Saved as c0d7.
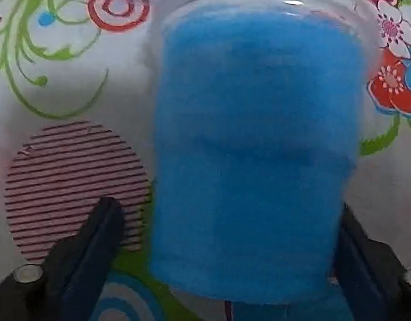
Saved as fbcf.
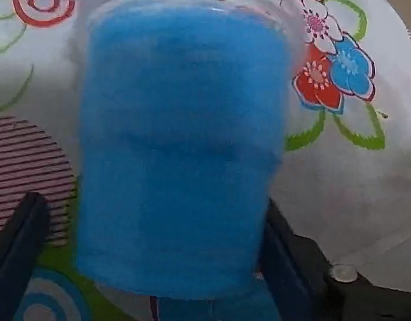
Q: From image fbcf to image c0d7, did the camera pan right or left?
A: left
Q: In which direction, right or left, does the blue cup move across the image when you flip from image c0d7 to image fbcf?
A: left
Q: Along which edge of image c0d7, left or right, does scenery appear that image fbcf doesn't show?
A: left
